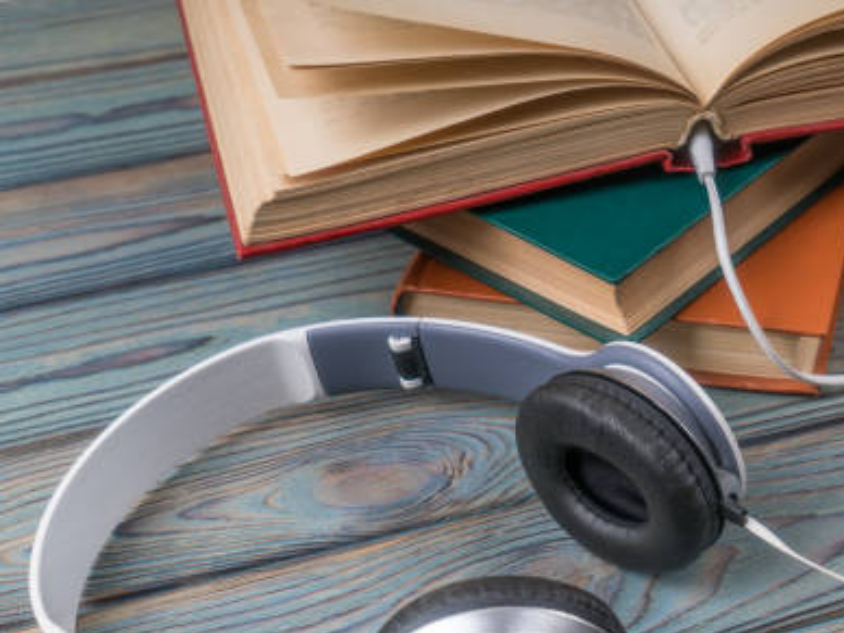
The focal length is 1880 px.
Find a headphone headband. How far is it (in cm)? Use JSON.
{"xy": [240, 403], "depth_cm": 54.4}
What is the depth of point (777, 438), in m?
0.56
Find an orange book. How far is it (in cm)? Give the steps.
Location: (712, 316)
Edges: (399, 312), (838, 294)
Size in pixels = √((838 - 399)² + (312 - 294)²) = 439 px
Actual size ≈ 13.4 cm
Distance from the camera = focal length × actual size / size in pixels = 1880 × 13.4 / 439 = 57.4 cm
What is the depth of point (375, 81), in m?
0.55
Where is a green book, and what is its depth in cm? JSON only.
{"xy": [634, 233], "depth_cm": 55.3}
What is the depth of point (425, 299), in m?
0.58
